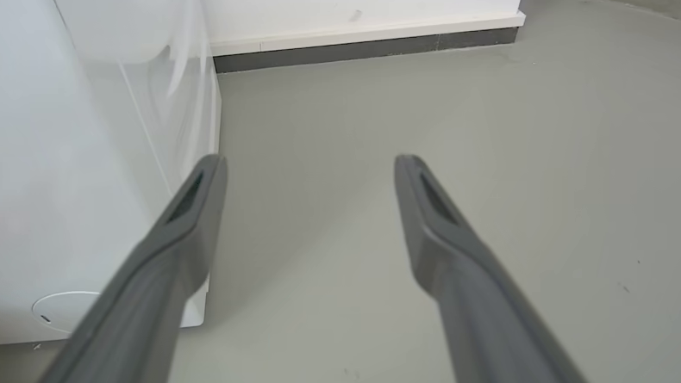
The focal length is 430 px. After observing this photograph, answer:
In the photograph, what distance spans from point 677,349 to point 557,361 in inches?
24.75

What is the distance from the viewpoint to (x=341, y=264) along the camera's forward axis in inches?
24.42

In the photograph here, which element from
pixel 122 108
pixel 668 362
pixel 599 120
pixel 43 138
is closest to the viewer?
pixel 43 138

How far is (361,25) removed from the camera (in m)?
0.897

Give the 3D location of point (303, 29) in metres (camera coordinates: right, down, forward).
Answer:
(-0.082, -0.352, 0.889)

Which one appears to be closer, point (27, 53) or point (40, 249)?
point (27, 53)

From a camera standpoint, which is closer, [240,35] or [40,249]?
[40,249]

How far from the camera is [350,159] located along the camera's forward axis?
2.482 ft

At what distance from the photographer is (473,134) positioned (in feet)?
2.613

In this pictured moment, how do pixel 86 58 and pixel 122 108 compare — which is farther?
pixel 122 108

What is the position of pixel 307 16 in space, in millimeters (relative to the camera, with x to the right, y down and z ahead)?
(-71, -372, 868)

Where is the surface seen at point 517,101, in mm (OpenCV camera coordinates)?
(348, -179, 858)

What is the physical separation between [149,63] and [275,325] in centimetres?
35.7

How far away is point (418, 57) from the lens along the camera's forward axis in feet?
3.174

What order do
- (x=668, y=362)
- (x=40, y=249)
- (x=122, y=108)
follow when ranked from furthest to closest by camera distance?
(x=668, y=362), (x=40, y=249), (x=122, y=108)

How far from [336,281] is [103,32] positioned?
0.432m

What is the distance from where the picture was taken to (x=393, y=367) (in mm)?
535

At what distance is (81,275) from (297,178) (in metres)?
0.382

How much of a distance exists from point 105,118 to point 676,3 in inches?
53.72

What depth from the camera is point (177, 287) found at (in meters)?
0.079

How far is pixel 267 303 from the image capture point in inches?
22.89

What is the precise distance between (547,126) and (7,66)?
2.708 ft

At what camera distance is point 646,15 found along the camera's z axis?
109.2 centimetres
